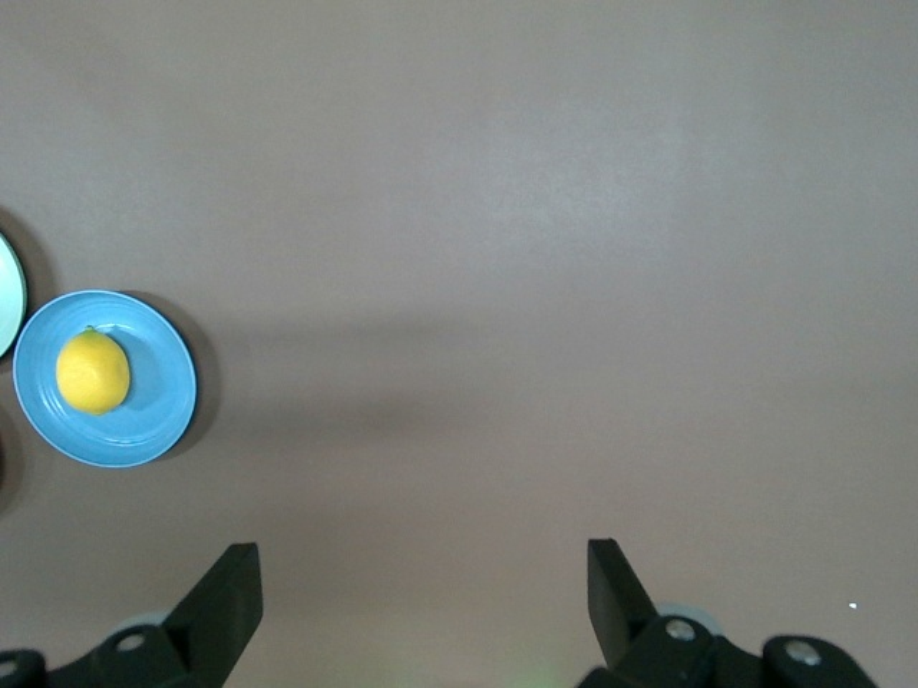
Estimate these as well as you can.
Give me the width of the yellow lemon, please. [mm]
approx. 77 millimetres

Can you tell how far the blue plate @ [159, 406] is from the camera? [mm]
approx. 616 millimetres

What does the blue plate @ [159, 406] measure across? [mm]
approx. 198 millimetres

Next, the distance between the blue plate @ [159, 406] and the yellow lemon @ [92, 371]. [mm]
approx. 80 millimetres

